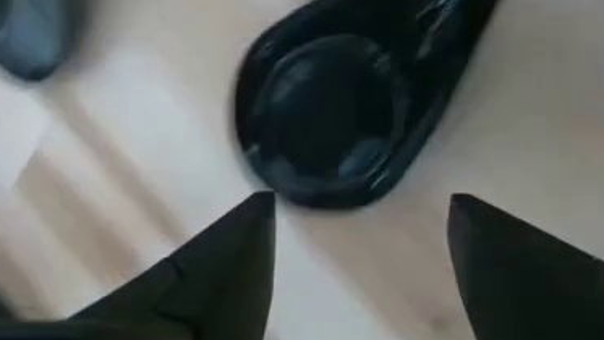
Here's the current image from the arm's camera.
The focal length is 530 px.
Input: Compute the depth of the teardrop plate at (352,96) in camera coordinates. Roughly is fine.
Output: About 127 mm.
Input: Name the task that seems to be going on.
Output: Possibly reaching for a black teardrop-shaped object
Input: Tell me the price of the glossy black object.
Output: Can't tell from the photo
Input: Estimate the real-world distance between the teardrop plate at (352,96) and pixel (316,67). Roughly is fine.
Output: About 11 mm.
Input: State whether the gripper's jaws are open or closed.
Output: The gripper's jaws are open.
Input: Figure out the depth difference between pixel (305,172) and the closer pixel (436,97)
Roughly is fine.
Output: About 22 mm.
